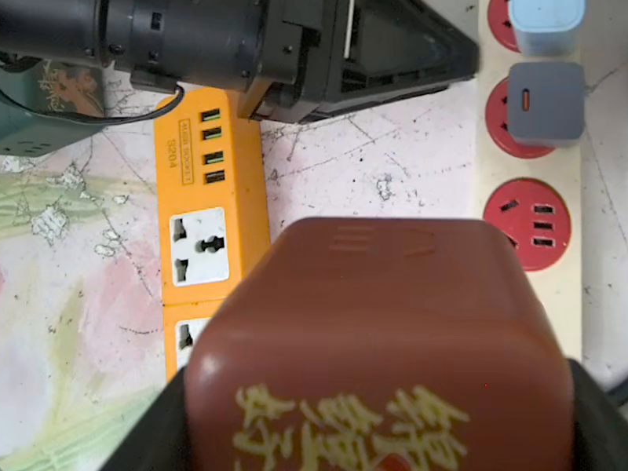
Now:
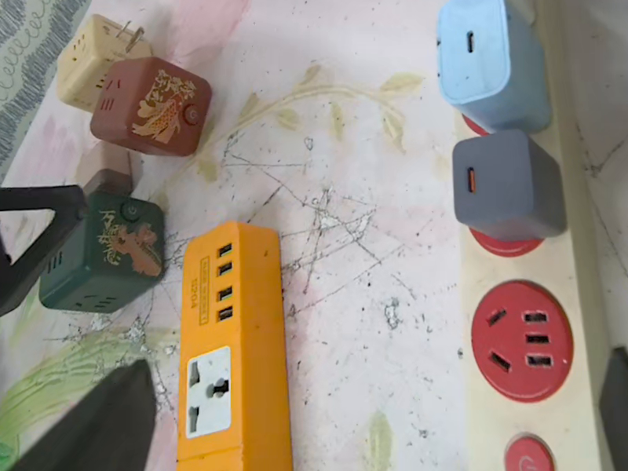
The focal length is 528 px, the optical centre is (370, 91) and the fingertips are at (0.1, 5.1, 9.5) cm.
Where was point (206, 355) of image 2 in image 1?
[193, 214]
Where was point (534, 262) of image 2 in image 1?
[544, 165]
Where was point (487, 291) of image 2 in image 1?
[500, 184]
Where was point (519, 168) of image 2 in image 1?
[574, 99]
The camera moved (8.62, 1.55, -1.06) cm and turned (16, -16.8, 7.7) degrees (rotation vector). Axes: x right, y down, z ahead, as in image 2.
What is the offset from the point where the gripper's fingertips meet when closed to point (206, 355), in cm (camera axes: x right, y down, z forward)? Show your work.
Same point in image 1: (193, 214)
Lens distortion: small
Without the rotation = (193, 214) rotated by (-16, 16.8, -7.7) degrees = (373, 389)
Parallax in x = 373 − 206 = 167 px
Pixels from centre = 373 − 370 = 3 px
Depth = (focal length × move right − pixels from centre × move ahead) ÷ parallax = (528 × 8.62 − 3 × (-1.06)) ÷ 167 = (4551.36 − (-3.18)) ÷ 167 = 4554.54 ÷ 167 = 27.3 cm
Right of the camera ≈ -8.5 cm
Down from the camera ≈ 12.8 cm
Offset = (right, down, depth) − fingertips = (-8.5, 12.8, 27.3) − (0.1, 5.1, 9.5) = (-8.6, 7.7, 17.8) cm
Between the fingers? no
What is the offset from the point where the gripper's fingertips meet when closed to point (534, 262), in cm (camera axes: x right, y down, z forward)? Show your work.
Same point in image 1: (544, 165)
Lens distortion: small
Without the rotation = (544, 165) rotated by (-16, 16.8, -7.7) degrees = (789, 310)
Parallax in x = 789 − 534 = 255 px
Pixels from centre = 789 − 370 = 419 px
Depth = (focal length × move right − pixels from centre × move ahead) ÷ parallax = (528 × 8.62 − 419 × (-1.06)) ÷ 255 = (4551.36 − (-444.14)) ÷ 255 = 4995.5 ÷ 255 = 19.6 cm
Right of the camera ≈ 6.1 cm
Down from the camera ≈ 5.9 cm
Offset = (right, down, depth) − fingertips = (6.1, 5.9, 19.6) − (0.1, 5.1, 9.5) = (6.0, 0.8, 10.1) cm
Between the fingers? no
